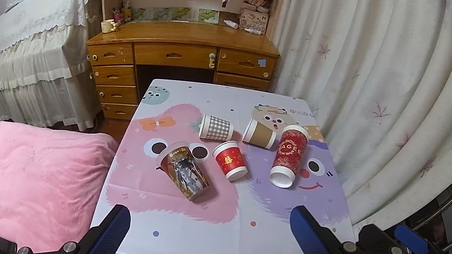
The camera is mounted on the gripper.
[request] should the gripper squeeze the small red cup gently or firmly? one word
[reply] Gently
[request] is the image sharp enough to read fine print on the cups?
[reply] No, too low-res
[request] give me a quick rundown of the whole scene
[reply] Several disposable-looking cups are grouped on a table with a cartoon-face cover, with dark gripper parts along the bottom edge. A wooden desk with drawers stands behind it, pink bedding is on the left and a pale curtain hangs on the right.
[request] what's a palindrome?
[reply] It's a word or phrase that reads the same forwards and backwards, like "level".
[request] What's the brown cup at <259, 134>'s width? Give it in centimeters.
[reply] About 10.3 cm.
